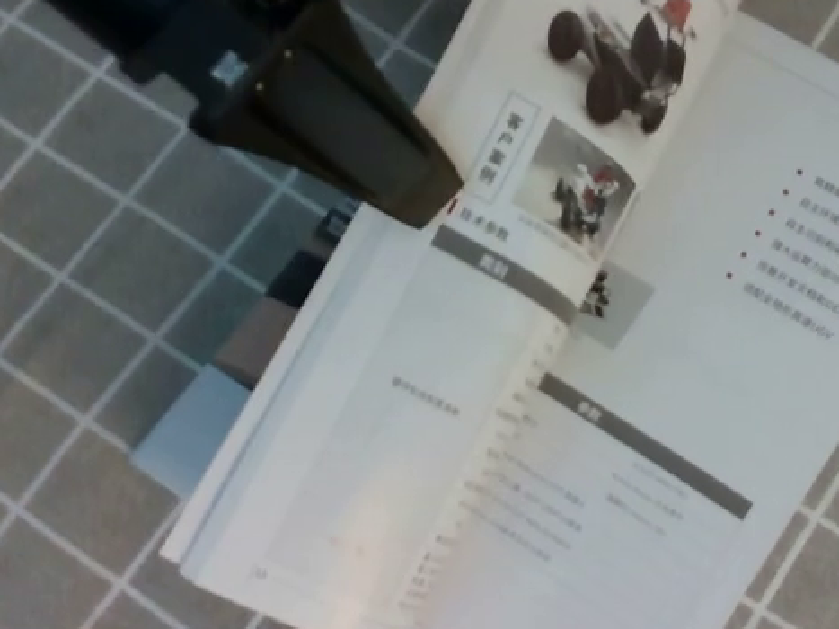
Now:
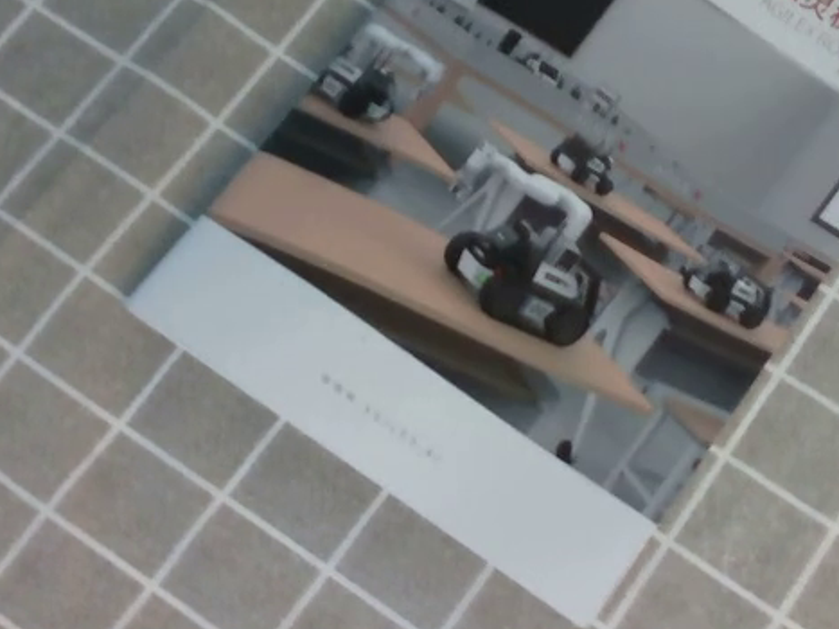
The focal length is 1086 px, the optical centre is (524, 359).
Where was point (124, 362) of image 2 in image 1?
[127, 518]
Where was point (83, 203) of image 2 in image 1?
[88, 352]
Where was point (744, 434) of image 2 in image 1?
[780, 586]
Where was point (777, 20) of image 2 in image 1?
[802, 142]
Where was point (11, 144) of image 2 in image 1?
[17, 293]
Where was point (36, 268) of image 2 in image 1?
[39, 421]
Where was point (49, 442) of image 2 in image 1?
[48, 606]
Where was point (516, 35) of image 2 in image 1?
hidden
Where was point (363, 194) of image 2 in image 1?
hidden
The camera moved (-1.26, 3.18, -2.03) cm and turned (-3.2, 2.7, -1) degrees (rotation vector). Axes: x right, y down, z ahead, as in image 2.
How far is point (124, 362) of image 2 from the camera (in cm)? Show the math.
Same point in image 1: (127, 518)
Lens distortion: small
Without the rotation = (127, 518) rotated by (3.2, -2.7, 1) degrees = (68, 451)
Disparity in y = 451 - 362 = 89 px
Pixels from centre = 451 - 359 = 92 px
Depth = (focal length * move down - pixels from centre * move ahead) / disparity = (1086 * 3.18 - 92 * (-2.03)) / 89 = (3453.48 - (-186.76)) / 89 = 3640.24 / 89 = 40.9 cm
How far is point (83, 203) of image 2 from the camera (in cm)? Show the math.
Same point in image 1: (88, 352)
Lens distortion: small
Without the rotation = (88, 352) rotated by (3.2, -2.7, 1) degrees = (27, 282)
Disparity in y = 282 - 203 = 79 px
Pixels from centre = 282 - 359 = -77 px
Depth = (focal length * move down - pixels from centre * move ahead) / disparity = (1086 * 3.18 - (-77) * (-2.03)) / 79 = (3453.48 - 156.31) / 79 = 3297.17 / 79 = 41.7 cm
